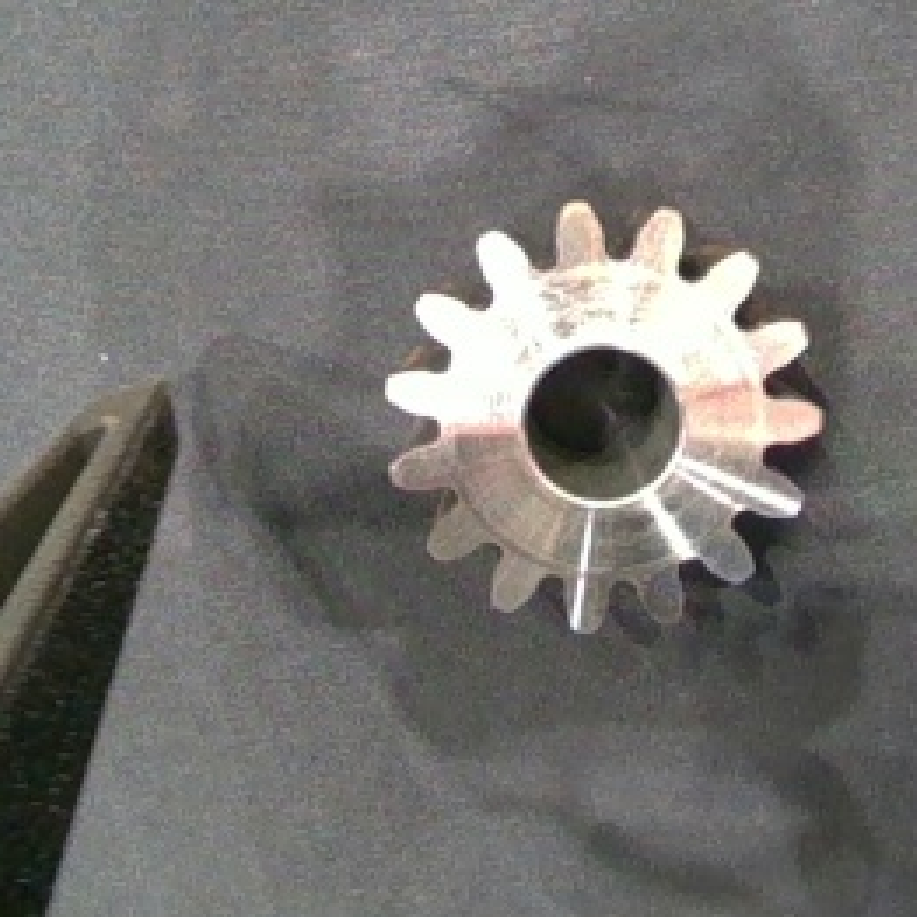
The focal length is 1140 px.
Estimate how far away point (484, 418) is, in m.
0.12
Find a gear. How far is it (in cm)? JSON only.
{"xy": [596, 404], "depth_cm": 12.4}
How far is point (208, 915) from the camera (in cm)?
15.3
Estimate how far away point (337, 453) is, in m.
0.14
